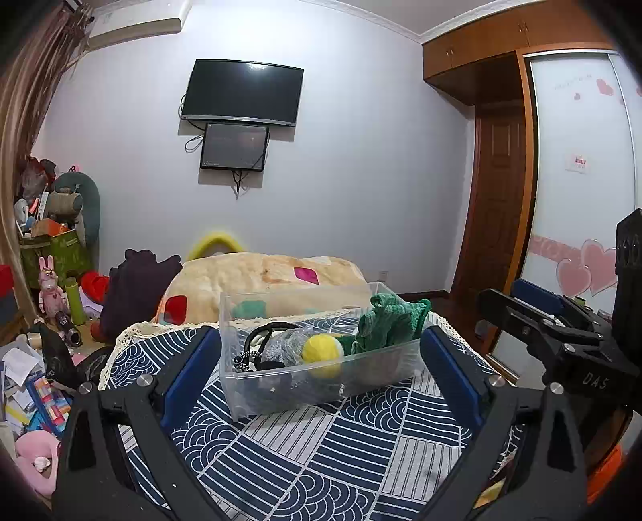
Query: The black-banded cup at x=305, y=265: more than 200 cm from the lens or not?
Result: No black-banded cup visible
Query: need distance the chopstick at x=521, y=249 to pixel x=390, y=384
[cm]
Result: Chopstick not visible
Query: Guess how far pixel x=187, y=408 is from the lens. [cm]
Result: 7
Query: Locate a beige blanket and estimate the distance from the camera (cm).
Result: x=257, y=276, 77 cm
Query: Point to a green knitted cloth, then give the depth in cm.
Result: x=391, y=322, 24 cm
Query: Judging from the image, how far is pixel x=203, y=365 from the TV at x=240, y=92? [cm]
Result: 159
